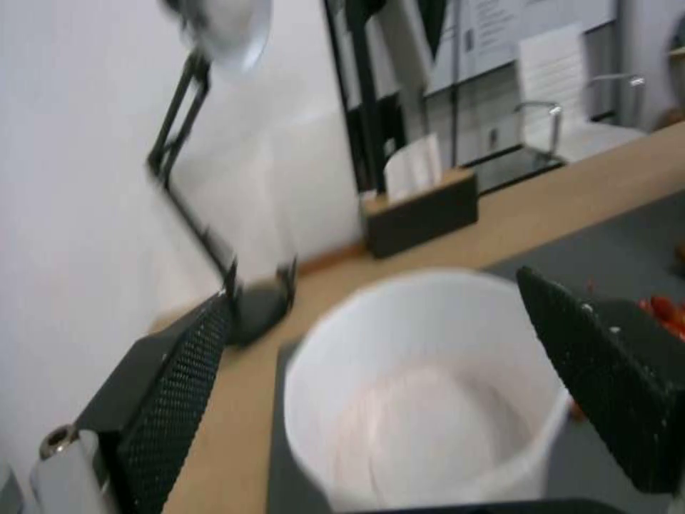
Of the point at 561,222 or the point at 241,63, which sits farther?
the point at 561,222

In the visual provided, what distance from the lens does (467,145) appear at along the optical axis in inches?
107.54

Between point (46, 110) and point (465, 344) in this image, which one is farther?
point (46, 110)

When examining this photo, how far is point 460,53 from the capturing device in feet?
7.818

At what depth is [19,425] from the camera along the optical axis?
81.6 cm

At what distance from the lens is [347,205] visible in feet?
2.453

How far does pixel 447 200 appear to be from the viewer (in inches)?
26.84

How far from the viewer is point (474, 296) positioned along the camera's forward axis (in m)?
0.360

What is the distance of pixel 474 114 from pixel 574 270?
93.86 inches

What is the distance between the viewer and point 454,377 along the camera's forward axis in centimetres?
38.0

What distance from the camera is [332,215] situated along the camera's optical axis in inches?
29.44

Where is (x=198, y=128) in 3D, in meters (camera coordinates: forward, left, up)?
(0.688, 0.283, 0.190)

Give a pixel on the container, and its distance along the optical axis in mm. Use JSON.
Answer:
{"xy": [428, 386], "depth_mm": 393}

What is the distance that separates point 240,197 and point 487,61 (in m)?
2.267

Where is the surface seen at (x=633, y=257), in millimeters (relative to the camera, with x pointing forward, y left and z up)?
(508, -427, 0)

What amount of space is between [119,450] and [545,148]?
2.216 meters

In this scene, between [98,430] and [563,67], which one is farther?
[563,67]

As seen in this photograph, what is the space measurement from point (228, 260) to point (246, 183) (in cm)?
14.9
